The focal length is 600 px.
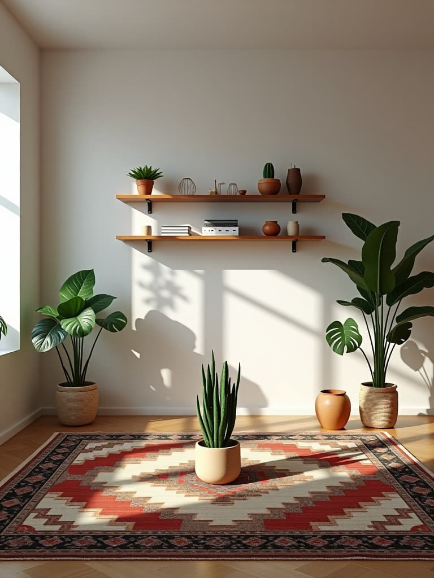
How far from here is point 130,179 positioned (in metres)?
5.12

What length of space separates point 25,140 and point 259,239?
2.04m

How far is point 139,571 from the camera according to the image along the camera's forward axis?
2.34m

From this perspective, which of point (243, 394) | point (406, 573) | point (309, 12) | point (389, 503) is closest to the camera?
point (406, 573)

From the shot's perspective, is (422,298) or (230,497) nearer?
(230,497)

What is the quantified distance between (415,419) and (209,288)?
6.64 ft

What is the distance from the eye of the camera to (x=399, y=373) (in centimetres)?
511

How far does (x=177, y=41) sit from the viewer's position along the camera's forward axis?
4914mm

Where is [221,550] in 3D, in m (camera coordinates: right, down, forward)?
(0.02, 1.09, 2.51)

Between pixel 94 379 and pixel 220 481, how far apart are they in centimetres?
216

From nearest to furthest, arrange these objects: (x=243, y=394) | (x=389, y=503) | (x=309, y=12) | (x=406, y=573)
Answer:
(x=406, y=573)
(x=389, y=503)
(x=309, y=12)
(x=243, y=394)

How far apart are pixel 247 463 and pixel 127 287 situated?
205 cm

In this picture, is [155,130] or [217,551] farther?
[155,130]

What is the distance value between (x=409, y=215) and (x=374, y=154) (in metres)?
0.60

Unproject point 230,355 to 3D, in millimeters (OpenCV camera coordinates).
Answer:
(114, 568, 5125)

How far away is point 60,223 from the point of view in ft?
16.8

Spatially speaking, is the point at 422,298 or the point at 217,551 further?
the point at 422,298

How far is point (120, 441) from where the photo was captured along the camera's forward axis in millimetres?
4199

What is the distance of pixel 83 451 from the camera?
156 inches

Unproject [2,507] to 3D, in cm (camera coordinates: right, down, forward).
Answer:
(-106, 108, 296)

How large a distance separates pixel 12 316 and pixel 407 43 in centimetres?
388

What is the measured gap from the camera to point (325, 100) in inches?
201

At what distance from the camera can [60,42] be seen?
4.94 meters
